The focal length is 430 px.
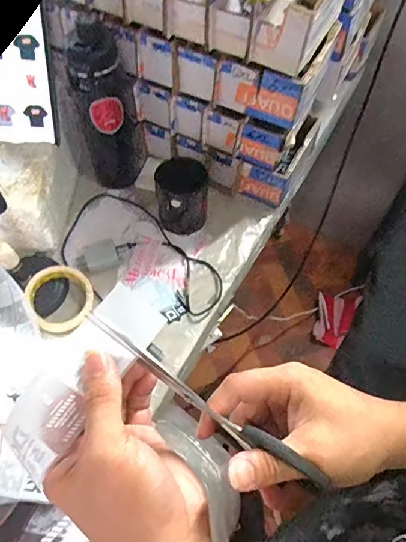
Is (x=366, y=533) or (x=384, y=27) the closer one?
(x=366, y=533)

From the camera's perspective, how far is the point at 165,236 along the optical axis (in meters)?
0.706

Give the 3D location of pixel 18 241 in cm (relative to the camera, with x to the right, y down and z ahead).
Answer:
(-28.6, -4.5, 67.1)

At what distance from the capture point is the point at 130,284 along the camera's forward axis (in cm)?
67.0

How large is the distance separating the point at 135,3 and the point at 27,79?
20.3cm

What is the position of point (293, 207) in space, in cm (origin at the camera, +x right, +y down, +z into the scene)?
(29.0, -20.4, 138.2)

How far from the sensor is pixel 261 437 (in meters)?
0.257

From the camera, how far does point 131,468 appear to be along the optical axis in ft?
0.736

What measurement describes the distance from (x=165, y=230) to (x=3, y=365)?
311 mm

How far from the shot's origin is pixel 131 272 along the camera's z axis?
679mm

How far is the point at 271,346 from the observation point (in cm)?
144.7

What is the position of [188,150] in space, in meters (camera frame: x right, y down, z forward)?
(-0.025, -0.208, 0.750)

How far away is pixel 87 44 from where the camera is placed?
55.5 centimetres

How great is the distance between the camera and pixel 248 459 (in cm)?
24.9

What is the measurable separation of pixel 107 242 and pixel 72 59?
26.2cm

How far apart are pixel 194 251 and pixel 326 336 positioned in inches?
34.24

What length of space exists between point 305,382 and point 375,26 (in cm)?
95.6

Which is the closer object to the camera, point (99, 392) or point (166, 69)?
point (99, 392)

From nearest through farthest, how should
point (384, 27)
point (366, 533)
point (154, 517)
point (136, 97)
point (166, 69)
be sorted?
point (154, 517)
point (366, 533)
point (166, 69)
point (136, 97)
point (384, 27)

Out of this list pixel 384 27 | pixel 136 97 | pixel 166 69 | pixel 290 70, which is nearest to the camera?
pixel 290 70

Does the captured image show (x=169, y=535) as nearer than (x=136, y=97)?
Yes

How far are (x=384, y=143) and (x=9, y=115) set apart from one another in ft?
2.806

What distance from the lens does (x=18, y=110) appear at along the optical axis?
664 mm
